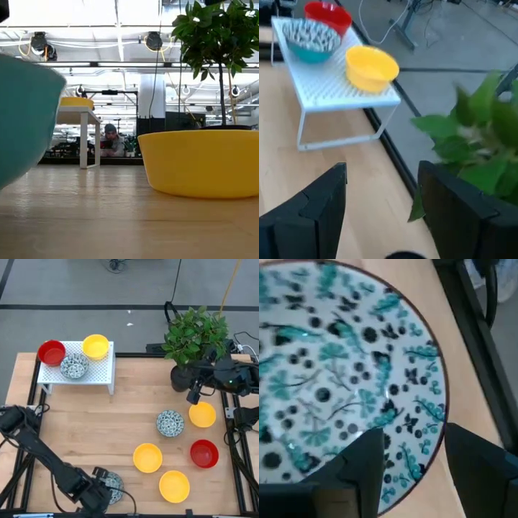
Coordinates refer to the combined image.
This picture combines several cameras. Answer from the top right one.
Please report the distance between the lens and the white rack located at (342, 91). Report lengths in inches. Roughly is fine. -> 18 in.
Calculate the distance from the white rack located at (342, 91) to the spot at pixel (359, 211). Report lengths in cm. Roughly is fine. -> 24 cm.
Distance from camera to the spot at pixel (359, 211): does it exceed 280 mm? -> Yes.
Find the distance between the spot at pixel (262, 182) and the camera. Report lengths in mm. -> 415 mm.
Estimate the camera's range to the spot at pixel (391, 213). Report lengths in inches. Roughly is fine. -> 19 in.
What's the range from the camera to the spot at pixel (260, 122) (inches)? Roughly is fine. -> 20 in.
